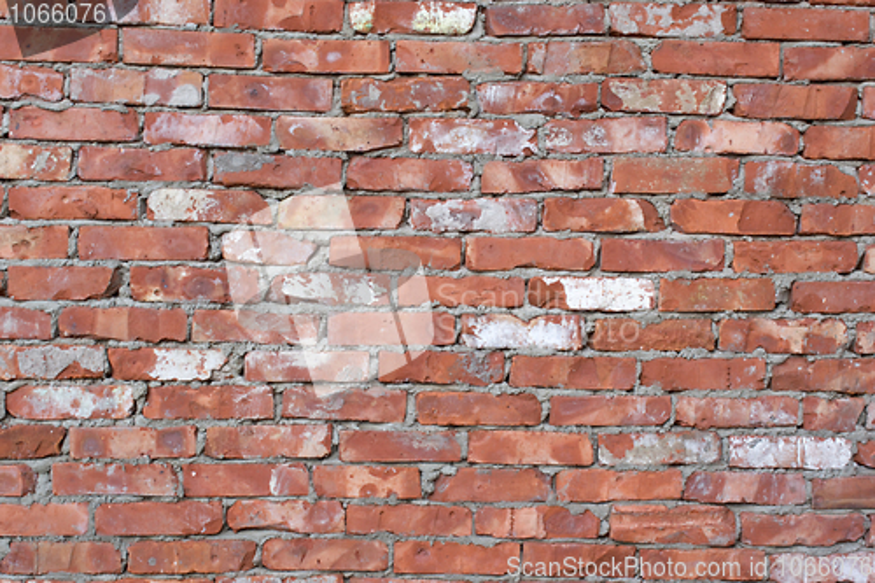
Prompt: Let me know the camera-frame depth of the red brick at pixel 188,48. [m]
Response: Somewhere near 1.192 meters.

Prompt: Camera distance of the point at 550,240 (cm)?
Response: The camera is 120.1 centimeters from the point at 550,240.

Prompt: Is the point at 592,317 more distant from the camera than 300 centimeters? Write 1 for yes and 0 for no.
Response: 0

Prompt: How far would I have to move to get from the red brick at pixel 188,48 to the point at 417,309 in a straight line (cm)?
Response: ~56.8 centimeters

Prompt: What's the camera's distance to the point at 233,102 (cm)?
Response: The point at 233,102 sits about 119.3 centimeters away.

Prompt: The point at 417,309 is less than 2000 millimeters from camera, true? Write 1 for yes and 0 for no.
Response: 1

